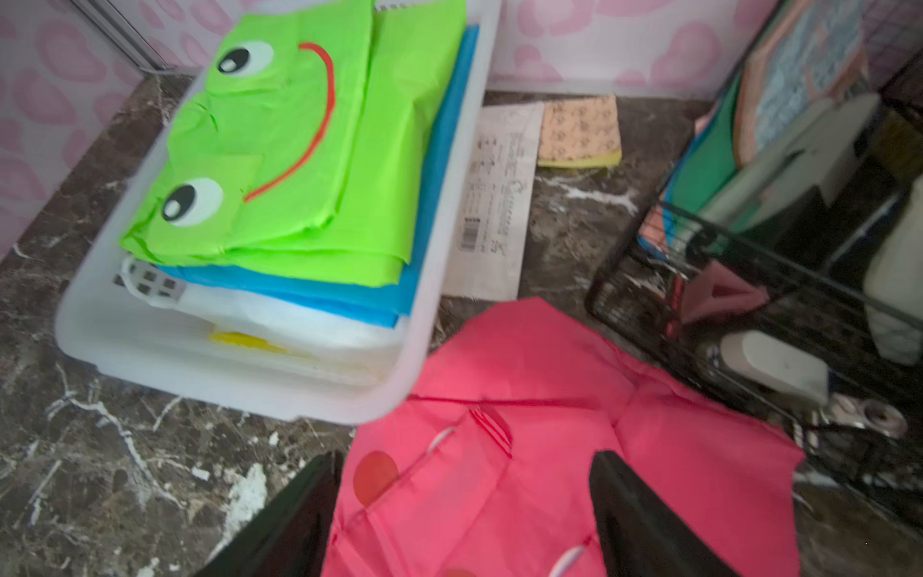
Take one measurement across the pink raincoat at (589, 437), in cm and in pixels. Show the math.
Actual span ≈ 28.2 cm
Edges: (355, 437), (788, 437)
Apparent span = 788 − 355 = 433 px
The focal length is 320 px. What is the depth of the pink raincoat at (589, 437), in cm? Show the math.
Distance = focal length × actual span / apparent span = 320 × 28.2 / 433 = 20.8 cm
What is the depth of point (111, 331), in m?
0.232
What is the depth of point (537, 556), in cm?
19.3
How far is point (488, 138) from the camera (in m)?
0.337
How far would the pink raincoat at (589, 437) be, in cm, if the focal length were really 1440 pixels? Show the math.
Distance = focal length × actual span / apparent span = 1440 × 28.2 / 433 = 93.8 cm
